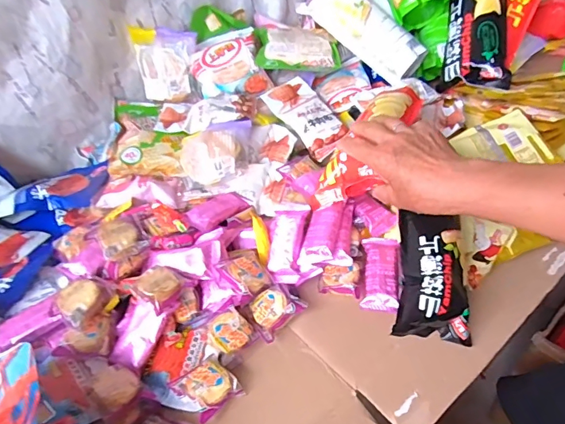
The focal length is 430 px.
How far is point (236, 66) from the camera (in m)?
0.659
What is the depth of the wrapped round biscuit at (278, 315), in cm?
47.6
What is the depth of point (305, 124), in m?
0.623
